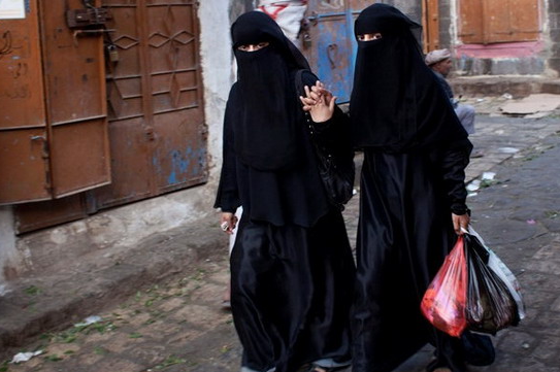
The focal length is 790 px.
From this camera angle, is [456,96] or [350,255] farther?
[456,96]

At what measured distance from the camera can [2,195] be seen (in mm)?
4818

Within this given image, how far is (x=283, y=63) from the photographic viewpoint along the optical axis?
11.4 ft

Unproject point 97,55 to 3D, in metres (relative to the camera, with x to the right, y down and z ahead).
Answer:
(-1.19, -0.86, 5.23)

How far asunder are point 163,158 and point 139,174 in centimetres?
25

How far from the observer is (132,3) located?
18.2 feet

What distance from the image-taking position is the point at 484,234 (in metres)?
5.73

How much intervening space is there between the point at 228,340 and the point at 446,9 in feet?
34.9

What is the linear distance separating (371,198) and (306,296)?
21.5 inches

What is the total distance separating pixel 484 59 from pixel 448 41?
0.76m

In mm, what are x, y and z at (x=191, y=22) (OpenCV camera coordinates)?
(-674, -1250, 6028)

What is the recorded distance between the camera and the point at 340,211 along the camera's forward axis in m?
3.76

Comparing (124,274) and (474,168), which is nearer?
(124,274)

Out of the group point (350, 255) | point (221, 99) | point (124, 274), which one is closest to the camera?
point (350, 255)

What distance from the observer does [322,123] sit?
338 cm

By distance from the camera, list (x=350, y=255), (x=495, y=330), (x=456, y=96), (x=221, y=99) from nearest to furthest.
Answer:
(x=495, y=330) → (x=350, y=255) → (x=221, y=99) → (x=456, y=96)

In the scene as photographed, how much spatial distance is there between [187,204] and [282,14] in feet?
6.76

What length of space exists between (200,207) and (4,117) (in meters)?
1.84

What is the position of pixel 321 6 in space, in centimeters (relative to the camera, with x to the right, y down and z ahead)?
(38, -166, 723)

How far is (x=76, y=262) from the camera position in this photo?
5.29m

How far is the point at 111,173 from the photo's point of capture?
5540mm

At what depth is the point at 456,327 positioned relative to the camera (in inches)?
124

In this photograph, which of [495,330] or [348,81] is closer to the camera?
[495,330]
